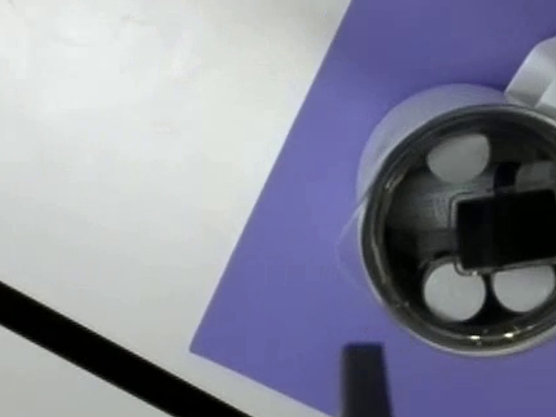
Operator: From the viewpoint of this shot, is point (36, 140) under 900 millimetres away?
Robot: Yes
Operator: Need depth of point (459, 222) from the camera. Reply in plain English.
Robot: About 315 millimetres.
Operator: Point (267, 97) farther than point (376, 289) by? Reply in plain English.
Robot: Depth difference is 89 millimetres.
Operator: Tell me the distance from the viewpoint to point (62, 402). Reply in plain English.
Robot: Roughly 439 millimetres.
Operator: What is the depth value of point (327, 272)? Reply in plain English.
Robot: I'd estimate 415 millimetres.
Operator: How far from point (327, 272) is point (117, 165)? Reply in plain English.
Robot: roughly 101 millimetres
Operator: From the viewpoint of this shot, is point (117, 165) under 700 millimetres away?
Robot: Yes
